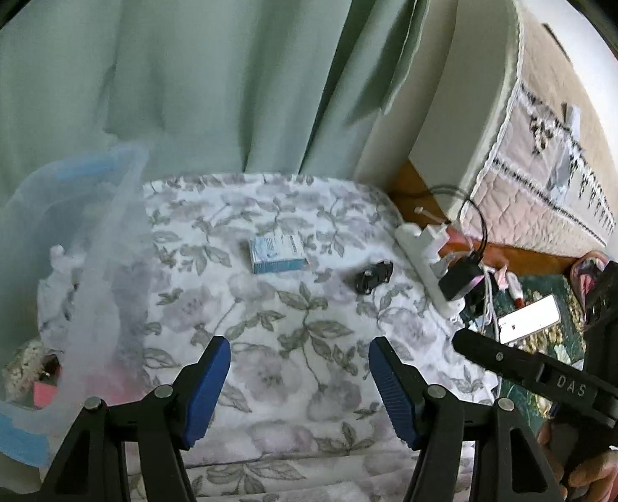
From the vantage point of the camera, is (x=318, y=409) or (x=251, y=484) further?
(x=318, y=409)

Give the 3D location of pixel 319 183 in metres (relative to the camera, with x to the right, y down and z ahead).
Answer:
(0.023, -0.143, 0.536)

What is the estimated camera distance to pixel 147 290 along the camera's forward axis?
0.289m

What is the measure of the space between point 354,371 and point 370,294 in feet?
0.397

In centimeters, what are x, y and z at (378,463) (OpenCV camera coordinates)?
(7.4, 21.0, 18.6)

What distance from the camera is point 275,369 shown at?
26.1 centimetres

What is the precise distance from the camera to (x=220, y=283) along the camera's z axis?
32.3 cm

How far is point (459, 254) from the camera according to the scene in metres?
0.356

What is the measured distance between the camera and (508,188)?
344 millimetres

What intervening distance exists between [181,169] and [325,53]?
332 mm

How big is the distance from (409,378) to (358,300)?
0.273 metres

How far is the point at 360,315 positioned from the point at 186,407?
0.964ft

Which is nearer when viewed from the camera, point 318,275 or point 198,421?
point 198,421

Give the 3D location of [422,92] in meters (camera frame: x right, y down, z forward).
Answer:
(0.218, -0.308, 0.392)

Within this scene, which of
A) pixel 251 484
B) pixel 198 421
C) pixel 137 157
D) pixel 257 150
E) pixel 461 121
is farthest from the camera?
pixel 257 150

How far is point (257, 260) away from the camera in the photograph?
0.331 metres

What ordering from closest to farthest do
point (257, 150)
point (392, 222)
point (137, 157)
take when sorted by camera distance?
1. point (137, 157)
2. point (257, 150)
3. point (392, 222)

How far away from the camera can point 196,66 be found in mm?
291

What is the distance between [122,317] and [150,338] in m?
0.069

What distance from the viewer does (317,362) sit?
0.277m

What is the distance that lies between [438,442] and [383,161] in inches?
21.94

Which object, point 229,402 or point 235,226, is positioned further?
point 235,226

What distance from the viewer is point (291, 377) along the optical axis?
25.8cm
